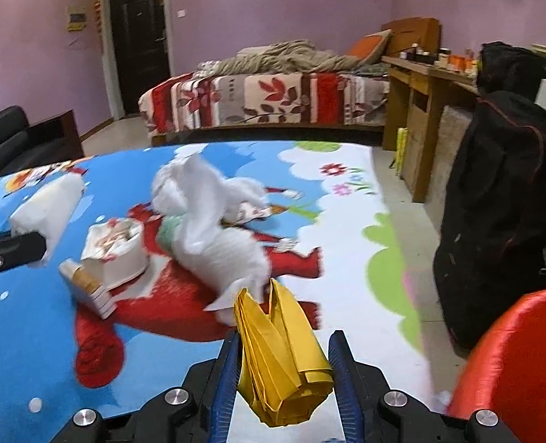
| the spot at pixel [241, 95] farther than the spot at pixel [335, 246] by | 183.0 cm |
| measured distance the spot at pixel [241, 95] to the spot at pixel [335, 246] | 208.3 cm |
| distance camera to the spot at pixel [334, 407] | 15.4 cm |
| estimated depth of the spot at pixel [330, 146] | 51.4 cm |
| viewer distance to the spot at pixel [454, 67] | 144.2 cm |
